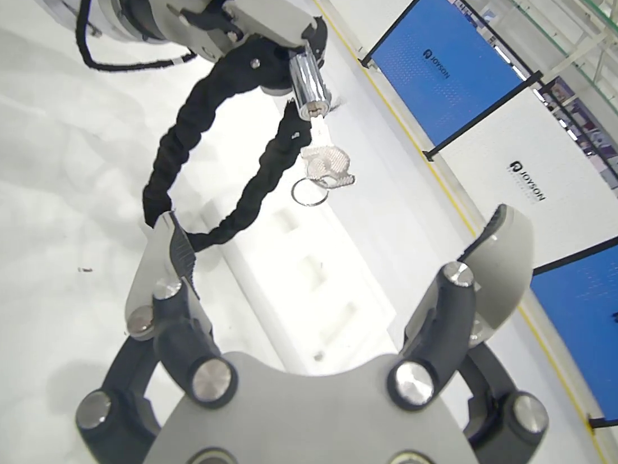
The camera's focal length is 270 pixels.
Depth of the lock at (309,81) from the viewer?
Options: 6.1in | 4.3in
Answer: 6.1in
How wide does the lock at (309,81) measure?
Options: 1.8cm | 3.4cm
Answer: 1.8cm
